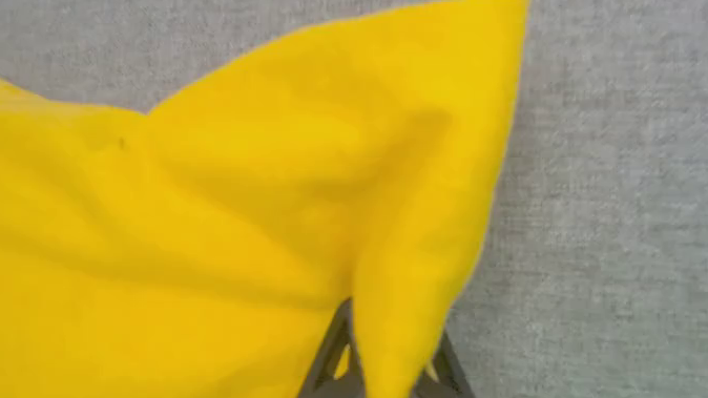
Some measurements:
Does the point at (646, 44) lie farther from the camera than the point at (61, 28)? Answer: No
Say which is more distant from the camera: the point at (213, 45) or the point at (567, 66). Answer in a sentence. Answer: Between the point at (213, 45) and the point at (567, 66), the more distant from the lens is the point at (213, 45).
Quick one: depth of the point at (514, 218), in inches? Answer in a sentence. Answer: The distance between the lens and the point at (514, 218) is 4.2 inches.
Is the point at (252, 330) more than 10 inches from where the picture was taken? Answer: No
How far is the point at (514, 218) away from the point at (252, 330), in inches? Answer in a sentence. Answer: Between the point at (514, 218) and the point at (252, 330), the distance is 2.4 inches.
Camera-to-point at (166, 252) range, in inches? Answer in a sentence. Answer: The depth of the point at (166, 252) is 4.4 inches.
